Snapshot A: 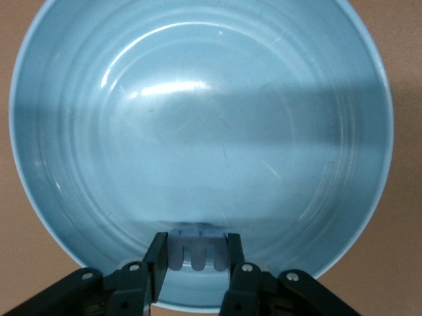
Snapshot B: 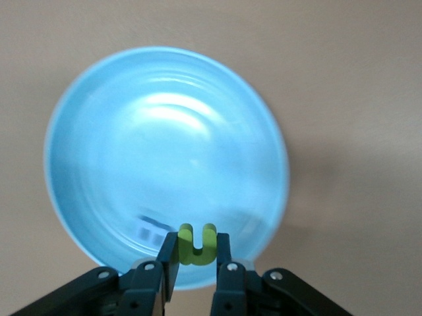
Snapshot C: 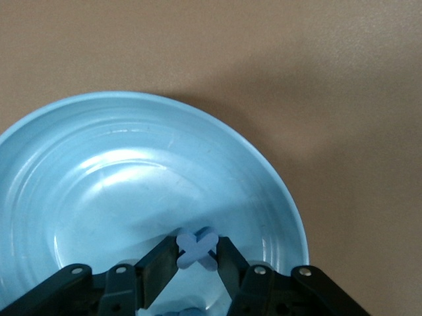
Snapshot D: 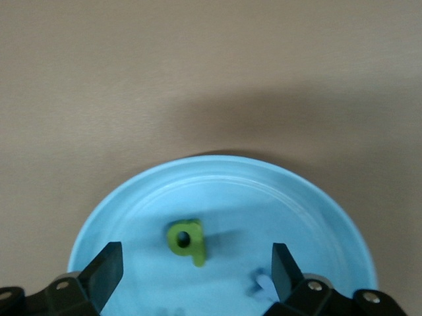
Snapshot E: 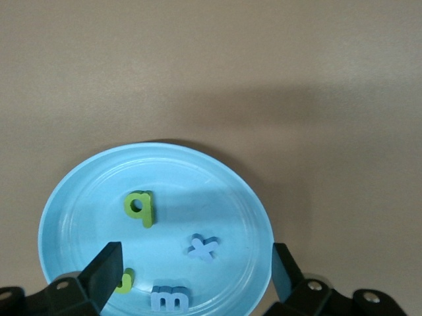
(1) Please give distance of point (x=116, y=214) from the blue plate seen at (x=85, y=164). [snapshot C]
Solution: 36 millimeters
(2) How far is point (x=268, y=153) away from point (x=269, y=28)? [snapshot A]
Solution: 67 millimeters
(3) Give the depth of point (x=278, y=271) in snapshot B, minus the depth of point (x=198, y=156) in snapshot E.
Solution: -88 millimeters
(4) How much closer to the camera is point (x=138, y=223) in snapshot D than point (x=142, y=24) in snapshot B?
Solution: 32 millimeters
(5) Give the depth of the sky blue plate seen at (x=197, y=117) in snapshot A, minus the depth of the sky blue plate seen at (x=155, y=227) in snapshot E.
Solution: -85 millimeters
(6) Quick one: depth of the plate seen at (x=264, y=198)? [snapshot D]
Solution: 172 millimeters
